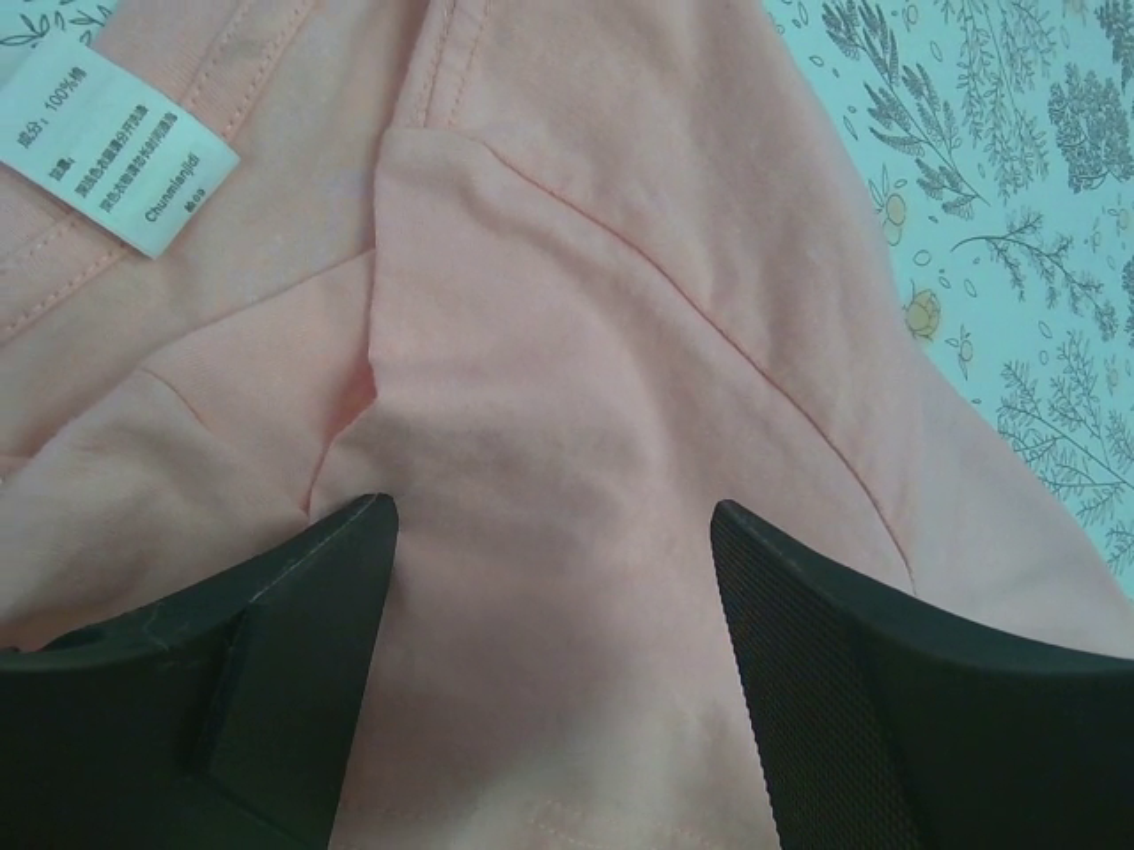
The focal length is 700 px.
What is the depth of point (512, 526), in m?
0.161
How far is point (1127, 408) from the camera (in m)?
0.322
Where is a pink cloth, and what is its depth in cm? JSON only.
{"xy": [534, 273], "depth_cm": 16.3}
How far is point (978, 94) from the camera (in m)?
0.255
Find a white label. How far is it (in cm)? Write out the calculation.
Location: (89, 131)
Endpoints: (68, 203), (146, 85)
Apparent size = √((146 − 68)² + (203 − 85)²) = 141 px
Physical size ≈ 2.5 cm
Depth = focal length × physical size ÷ apparent size = 700 × 2.5 ÷ 141 = 12.4 cm
